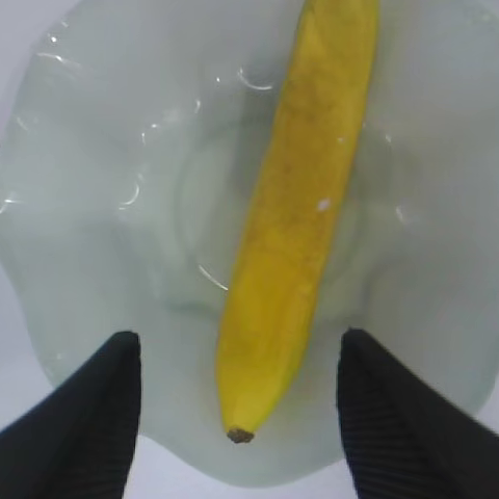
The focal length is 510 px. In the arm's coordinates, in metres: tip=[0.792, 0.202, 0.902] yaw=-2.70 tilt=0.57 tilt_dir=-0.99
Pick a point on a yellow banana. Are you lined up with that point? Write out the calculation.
Yellow banana: at (297, 229)
Going straight down, the gripper lands at: (250, 356)
Gap right in the picture: about 0.017 m
Gap up in the picture: about 0.046 m
Picture right, in the arm's axes = (cos(yaw), sin(yaw)) = (cos(-2.70), sin(-2.70)) = (-0.904, -0.427)
Picture up, in the arm's axes = (-sin(yaw), cos(yaw)) = (0.427, -0.904)
Move = gap right * picture right + gap up * picture up = 0.017 * (-0.904, -0.427) + 0.046 * (0.427, -0.904) = (0.004, -0.049) m
Goal = tip + move = (0.792, 0.202) + (0.004, -0.049) = (0.796, 0.153) m
Distance to move = sqrt(0.004^2 + (-0.049)^2) = 0.049 m
Lined up (within 0.02 m)? 0.049 >= 0.02, so no
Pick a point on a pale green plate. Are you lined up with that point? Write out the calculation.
Pale green plate: at (84, 156)
Going straight down, the gripper lands at: (250, 356)
Gap right in the picture: about -0.079 m
Gap up in the picture: about 0.087 m
Picture right, in the arm's axes = (cos(yaw), sin(yaw)) = (cos(-2.70), sin(-2.70)) = (-0.904, -0.427)
Picture up, in the arm's axes = (-sin(yaw), cos(yaw)) = (0.427, -0.904)
Move = gap right * picture right + gap up * picture up = -0.079 * (-0.904, -0.427) + 0.087 * (0.427, -0.904) = (0.109, -0.045) m
Goal = tip + move = (0.792, 0.202) + (0.109, -0.045) = (0.901, 0.157) m
Distance to move = sqrt(0.109^2 + (-0.045)^2) = 0.118 m
Lined up (within 0.02 m)? 0.118 >= 0.02, so no
